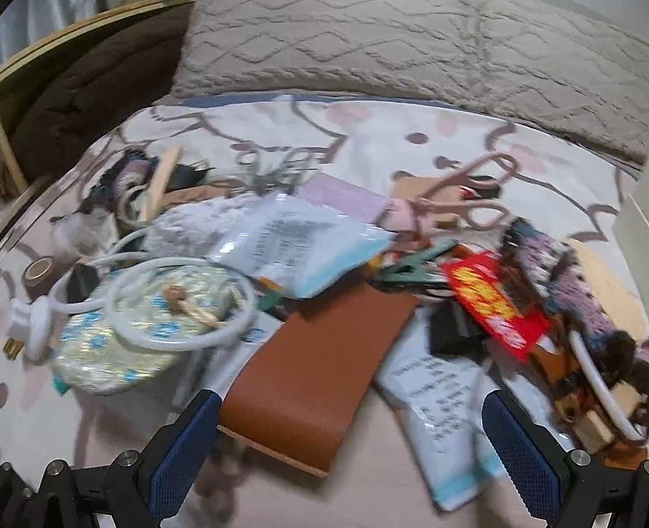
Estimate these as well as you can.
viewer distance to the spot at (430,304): 15.7 cm
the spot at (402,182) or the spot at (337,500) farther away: the spot at (402,182)
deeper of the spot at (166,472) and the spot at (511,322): the spot at (511,322)
